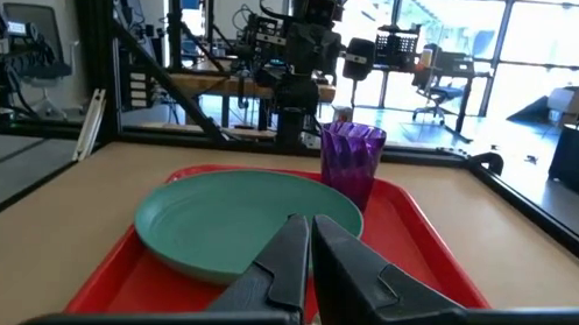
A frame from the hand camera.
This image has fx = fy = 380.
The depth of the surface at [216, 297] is 35 centimetres.
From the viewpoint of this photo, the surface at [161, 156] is 73 centimetres away.
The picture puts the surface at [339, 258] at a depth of 8 centimetres.
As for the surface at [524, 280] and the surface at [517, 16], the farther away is the surface at [517, 16].
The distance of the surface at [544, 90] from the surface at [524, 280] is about 538 centimetres.
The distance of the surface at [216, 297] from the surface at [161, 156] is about 44 centimetres.
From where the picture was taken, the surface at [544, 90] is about 482 centimetres away.
